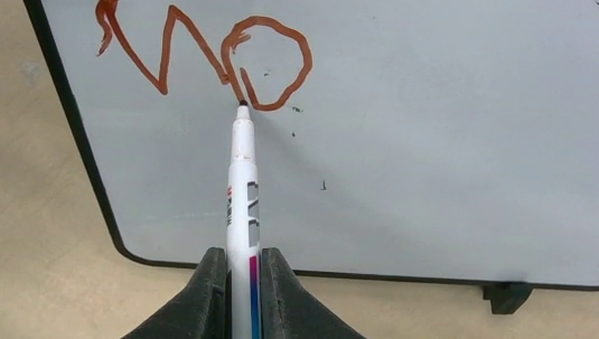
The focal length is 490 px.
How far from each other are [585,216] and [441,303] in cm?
10.8

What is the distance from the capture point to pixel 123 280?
0.294m

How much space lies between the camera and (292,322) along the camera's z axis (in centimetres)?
8.6

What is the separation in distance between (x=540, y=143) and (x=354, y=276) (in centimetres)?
13.1

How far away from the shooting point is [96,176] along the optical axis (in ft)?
0.717

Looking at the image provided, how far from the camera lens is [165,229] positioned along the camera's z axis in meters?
0.252

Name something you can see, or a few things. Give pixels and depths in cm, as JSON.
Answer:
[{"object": "white marker", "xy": [242, 189], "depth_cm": 15.5}, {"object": "board", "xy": [461, 100], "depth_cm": 19.0}]

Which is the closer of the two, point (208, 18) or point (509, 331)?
point (208, 18)

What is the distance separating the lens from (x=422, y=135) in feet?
0.668

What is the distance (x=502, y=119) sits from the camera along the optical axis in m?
0.197

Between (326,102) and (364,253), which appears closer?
(326,102)

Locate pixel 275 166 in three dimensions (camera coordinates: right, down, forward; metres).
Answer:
(-0.011, -0.001, 0.216)

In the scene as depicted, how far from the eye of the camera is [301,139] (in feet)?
0.671

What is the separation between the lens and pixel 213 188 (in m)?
0.228

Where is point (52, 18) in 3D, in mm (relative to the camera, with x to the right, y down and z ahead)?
(-82, -50, 157)

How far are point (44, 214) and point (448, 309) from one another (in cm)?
26.6

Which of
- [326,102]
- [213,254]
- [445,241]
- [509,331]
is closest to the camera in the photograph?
[213,254]

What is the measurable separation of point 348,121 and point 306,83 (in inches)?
1.02
